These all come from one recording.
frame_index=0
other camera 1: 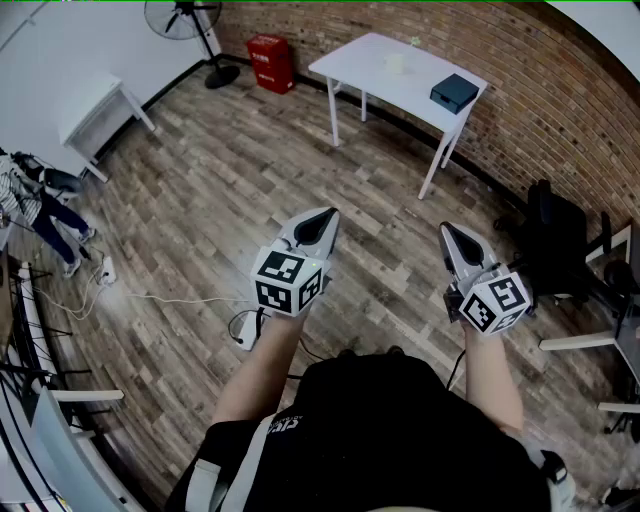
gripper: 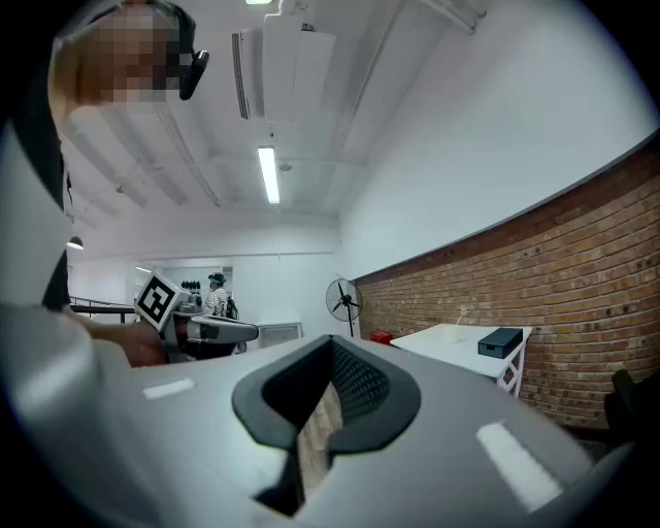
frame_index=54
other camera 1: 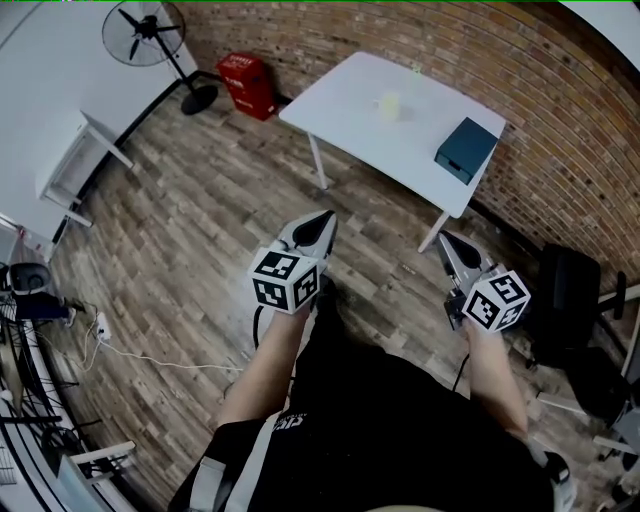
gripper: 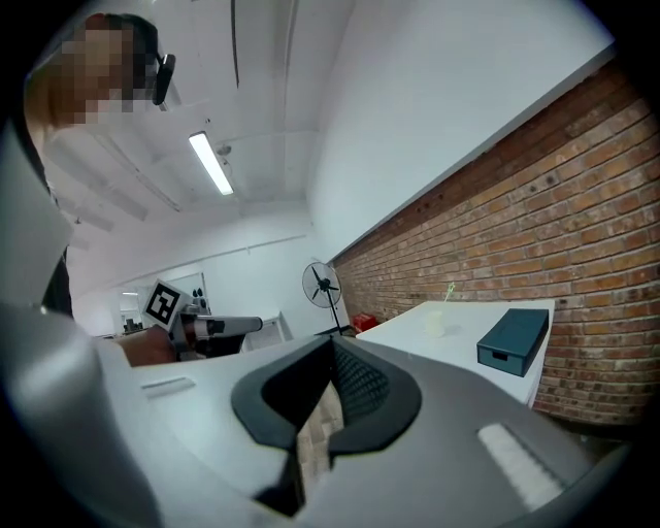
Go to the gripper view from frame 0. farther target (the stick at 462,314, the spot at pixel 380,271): the spot at pixel 380,271
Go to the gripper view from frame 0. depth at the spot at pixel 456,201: 0.94m
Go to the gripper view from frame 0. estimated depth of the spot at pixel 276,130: 1.75m
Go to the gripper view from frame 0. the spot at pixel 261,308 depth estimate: 3.07m
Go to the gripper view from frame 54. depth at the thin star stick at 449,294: 0.85m
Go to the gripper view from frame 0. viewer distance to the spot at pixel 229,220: 3.33m
